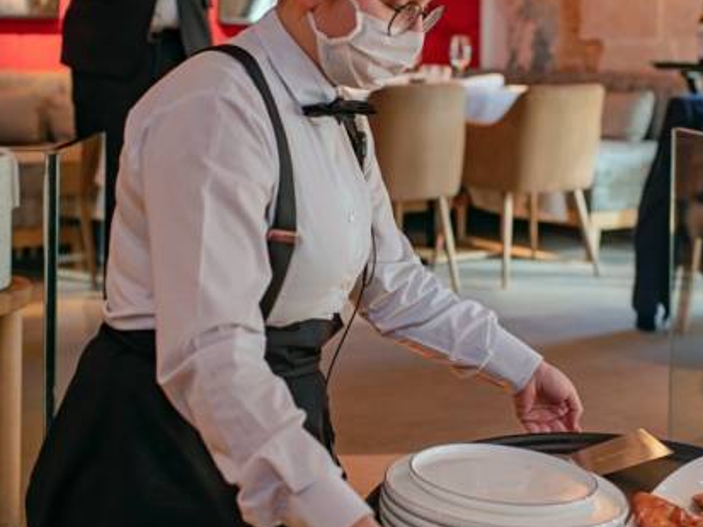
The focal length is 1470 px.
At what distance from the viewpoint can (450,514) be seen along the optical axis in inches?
49.2

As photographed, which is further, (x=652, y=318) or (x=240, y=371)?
(x=652, y=318)

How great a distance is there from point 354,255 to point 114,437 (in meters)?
0.31

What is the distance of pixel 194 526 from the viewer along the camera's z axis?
1499 mm

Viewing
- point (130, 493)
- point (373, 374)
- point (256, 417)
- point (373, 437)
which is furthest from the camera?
point (373, 374)

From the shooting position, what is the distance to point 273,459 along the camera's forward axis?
1226 mm

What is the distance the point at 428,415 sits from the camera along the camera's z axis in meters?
4.38

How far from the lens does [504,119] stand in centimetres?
664

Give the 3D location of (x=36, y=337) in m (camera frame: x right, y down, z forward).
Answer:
(-0.54, 0.13, 2.53)

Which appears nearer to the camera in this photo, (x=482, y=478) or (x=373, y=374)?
(x=482, y=478)

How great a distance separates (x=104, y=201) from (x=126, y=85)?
93 centimetres

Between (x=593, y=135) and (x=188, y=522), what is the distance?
555cm

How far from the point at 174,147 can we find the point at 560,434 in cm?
53

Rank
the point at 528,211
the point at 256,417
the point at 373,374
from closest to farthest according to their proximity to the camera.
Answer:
the point at 256,417, the point at 373,374, the point at 528,211

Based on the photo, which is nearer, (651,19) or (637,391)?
(637,391)

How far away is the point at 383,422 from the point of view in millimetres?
4289

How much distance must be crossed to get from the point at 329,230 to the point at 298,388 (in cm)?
19

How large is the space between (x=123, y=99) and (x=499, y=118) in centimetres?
361

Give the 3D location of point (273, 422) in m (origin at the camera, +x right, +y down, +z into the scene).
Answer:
(-0.07, 0.13, 1.24)

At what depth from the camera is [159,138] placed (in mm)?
1369

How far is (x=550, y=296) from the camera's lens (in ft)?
21.0

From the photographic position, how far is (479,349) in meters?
1.69

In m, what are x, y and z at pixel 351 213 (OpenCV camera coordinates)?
(0.00, -0.05, 1.54)
